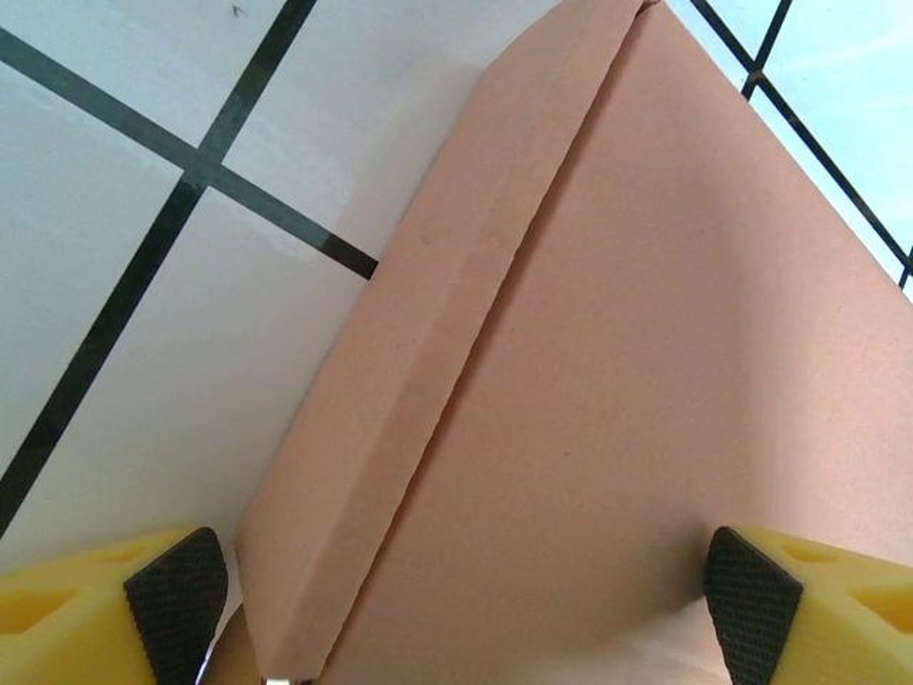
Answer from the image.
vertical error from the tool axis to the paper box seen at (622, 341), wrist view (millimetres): 35 up
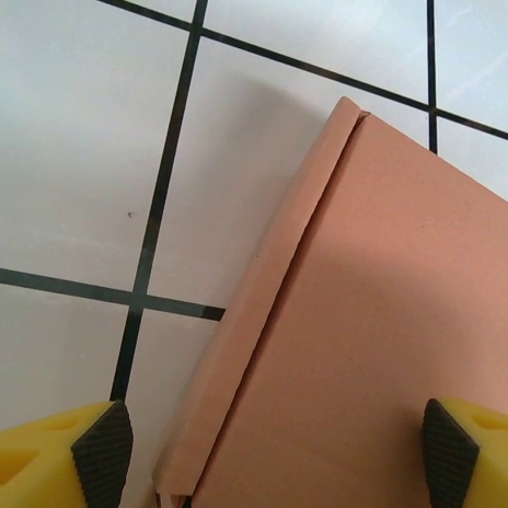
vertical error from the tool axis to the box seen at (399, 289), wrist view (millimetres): 25 up
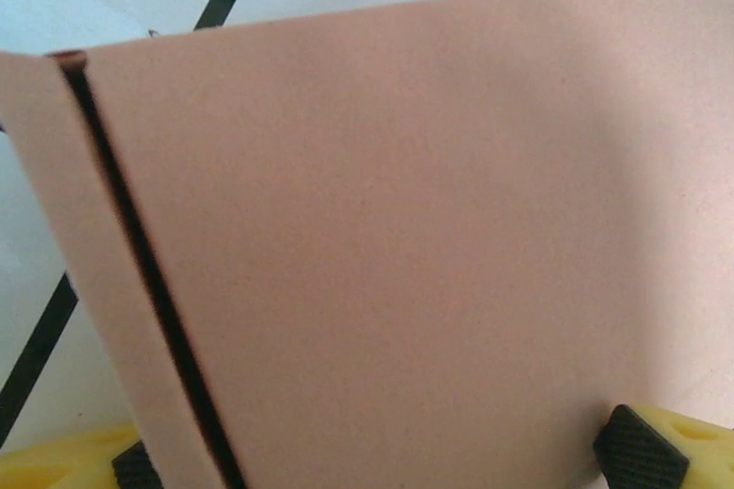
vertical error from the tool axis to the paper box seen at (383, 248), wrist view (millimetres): 43 up
